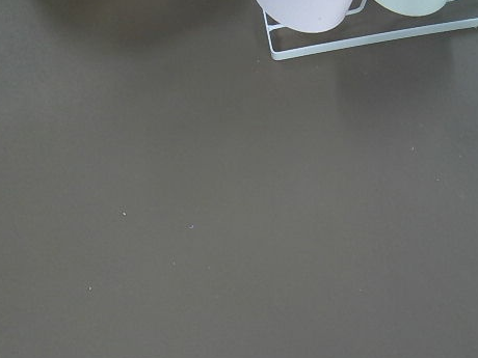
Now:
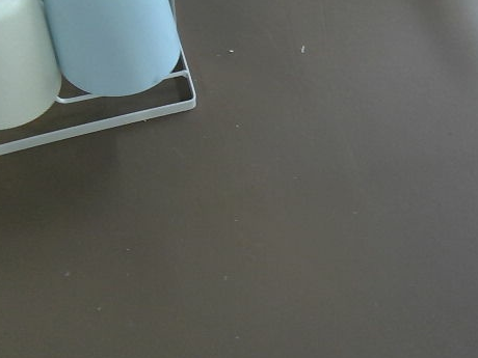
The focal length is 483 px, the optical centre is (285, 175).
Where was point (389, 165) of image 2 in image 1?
out of view
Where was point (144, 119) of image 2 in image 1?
[476, 26]
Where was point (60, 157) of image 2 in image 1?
[405, 52]
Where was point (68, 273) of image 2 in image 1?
[411, 147]
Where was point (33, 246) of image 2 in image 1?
[384, 122]
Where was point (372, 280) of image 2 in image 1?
out of view
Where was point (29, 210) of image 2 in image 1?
[381, 93]
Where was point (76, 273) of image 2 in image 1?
[418, 148]
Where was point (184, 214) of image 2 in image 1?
out of view
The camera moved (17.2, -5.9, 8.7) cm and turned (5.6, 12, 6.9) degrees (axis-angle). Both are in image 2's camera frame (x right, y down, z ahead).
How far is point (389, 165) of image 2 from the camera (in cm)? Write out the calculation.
Match in image 1: out of view, so can't triangulate
Depth by eye ≈ 40.4 cm
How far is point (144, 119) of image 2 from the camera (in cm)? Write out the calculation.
Match in image 1: (476, 26)
Lens distortion: small
With the camera's turn undone = (476, 26) rotated by (-5.6, -12, -6.9) degrees = (349, 69)
Disparity in x = 349 − 144 = 205 px
Pixels from centre = 349 − 285 = 64 px
Depth = (focal length × move right − pixels from centre × move ahead) ÷ disparity = (483 × 17.2 − 64 × 8.7) ÷ 205 = (8307.6 − 556.8) ÷ 205 = 7750.8 ÷ 205 = 37.8 cm
